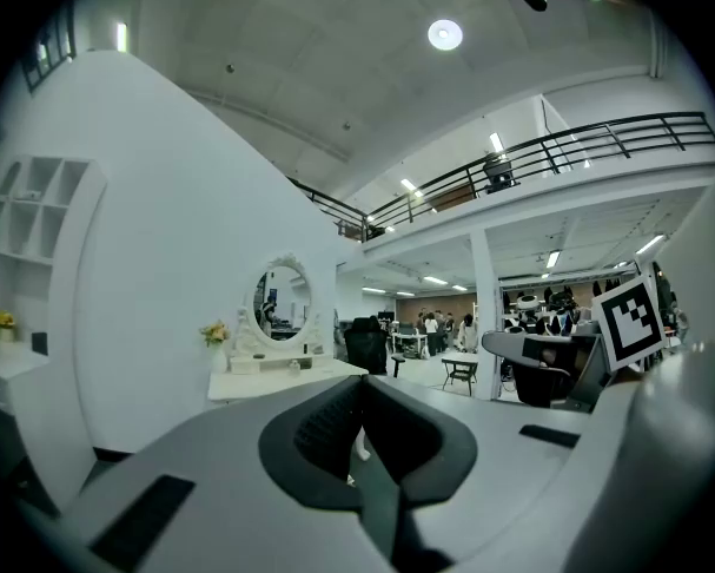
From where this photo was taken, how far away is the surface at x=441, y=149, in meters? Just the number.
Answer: 4.1
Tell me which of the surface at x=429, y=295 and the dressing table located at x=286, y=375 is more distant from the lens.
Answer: surface at x=429, y=295
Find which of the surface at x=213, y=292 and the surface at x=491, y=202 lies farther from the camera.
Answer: surface at x=491, y=202
